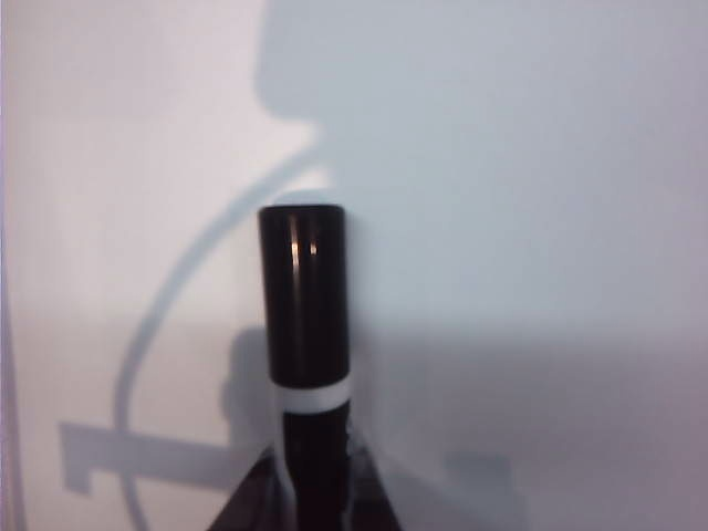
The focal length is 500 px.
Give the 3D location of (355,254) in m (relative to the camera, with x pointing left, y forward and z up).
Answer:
(0.001, 0.098, 0.002)

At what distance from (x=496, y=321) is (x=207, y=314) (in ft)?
0.193

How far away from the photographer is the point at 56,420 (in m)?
0.120

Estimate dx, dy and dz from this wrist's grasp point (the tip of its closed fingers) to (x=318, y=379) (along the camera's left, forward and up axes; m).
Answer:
(-0.001, -0.007, 0.017)

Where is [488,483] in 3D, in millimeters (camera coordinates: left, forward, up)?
(-26, 101, -44)

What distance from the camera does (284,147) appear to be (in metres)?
0.096

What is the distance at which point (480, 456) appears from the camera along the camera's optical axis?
0.100 metres

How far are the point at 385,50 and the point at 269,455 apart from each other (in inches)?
2.96

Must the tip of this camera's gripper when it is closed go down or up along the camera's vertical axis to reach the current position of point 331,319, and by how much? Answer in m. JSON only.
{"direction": "up", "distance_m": 0.027}

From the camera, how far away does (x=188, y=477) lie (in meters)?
0.116

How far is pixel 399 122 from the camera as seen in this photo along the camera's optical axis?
9.1 centimetres

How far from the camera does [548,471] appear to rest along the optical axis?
98 mm

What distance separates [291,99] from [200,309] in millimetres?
47

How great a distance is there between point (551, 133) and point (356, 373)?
58 mm

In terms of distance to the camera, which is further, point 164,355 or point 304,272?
point 164,355

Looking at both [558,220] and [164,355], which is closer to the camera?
[558,220]

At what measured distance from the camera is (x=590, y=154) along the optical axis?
0.282ft

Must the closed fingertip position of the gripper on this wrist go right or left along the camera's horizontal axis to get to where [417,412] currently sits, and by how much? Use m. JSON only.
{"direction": "right", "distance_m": 0.020}

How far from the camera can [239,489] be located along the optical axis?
83 mm

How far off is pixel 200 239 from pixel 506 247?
2.38 inches

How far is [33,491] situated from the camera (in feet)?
0.410

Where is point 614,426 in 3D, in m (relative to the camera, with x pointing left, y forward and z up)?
(-0.047, 0.094, -0.030)

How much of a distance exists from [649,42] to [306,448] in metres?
0.089

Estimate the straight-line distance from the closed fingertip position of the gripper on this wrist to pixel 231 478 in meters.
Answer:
0.028
